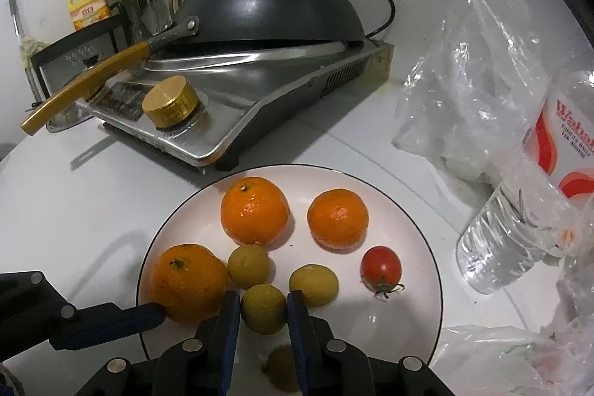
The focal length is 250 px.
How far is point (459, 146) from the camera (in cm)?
17.8
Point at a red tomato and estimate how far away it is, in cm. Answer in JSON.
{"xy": [381, 269], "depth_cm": 13.0}
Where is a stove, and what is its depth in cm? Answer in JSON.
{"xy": [249, 91], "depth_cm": 16.6}
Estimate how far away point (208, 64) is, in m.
0.20
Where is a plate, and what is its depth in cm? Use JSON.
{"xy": [397, 328], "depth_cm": 12.3}
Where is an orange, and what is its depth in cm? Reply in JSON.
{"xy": [253, 208], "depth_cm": 14.4}
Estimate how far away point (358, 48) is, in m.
0.25
